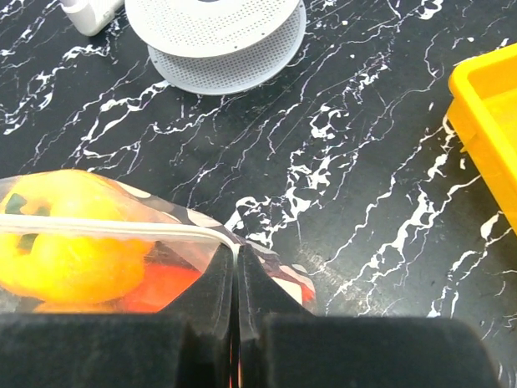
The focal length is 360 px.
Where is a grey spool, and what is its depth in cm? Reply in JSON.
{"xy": [226, 74], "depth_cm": 41.2}
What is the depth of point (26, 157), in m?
0.435
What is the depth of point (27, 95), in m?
0.465
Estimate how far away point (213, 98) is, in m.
0.418
